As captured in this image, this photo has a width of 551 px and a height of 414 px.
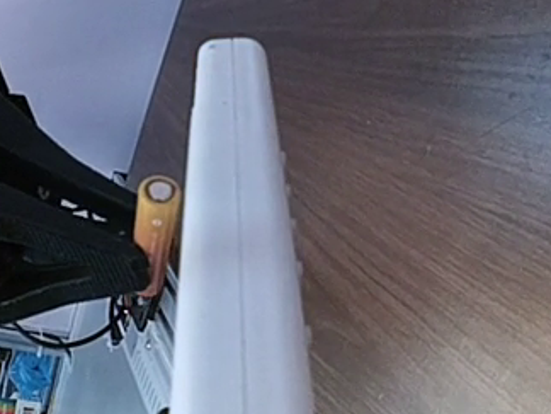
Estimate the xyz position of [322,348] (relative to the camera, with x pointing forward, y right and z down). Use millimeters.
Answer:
(329, 28, 82)

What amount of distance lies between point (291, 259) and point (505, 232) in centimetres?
18.0

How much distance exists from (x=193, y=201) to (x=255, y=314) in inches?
0.99

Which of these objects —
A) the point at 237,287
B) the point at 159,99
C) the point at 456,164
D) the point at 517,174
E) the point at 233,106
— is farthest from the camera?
the point at 159,99

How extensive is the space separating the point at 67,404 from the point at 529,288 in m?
0.765

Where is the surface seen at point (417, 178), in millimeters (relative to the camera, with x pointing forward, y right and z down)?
(287, 72, -14)

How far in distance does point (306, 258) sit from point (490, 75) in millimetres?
163

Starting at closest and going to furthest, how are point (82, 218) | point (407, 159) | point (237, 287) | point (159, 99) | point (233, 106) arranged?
1. point (237, 287)
2. point (233, 106)
3. point (82, 218)
4. point (407, 159)
5. point (159, 99)

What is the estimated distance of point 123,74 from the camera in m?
0.751

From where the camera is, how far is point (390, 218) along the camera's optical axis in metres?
0.300

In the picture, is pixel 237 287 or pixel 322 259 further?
pixel 322 259

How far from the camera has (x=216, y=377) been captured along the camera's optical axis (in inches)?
2.50

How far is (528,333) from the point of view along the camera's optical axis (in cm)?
21.4

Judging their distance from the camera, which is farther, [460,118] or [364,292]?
[364,292]

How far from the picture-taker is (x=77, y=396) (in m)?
0.763

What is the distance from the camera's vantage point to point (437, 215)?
0.270m

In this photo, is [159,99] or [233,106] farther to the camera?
[159,99]

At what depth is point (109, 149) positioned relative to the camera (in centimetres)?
77.6

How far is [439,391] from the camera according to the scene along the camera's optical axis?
0.814 feet

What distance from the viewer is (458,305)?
0.819ft

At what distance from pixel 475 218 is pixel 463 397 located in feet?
0.259

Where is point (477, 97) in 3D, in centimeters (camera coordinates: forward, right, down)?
(25.9, 9.6, -4.9)

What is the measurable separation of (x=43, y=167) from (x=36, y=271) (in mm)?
35
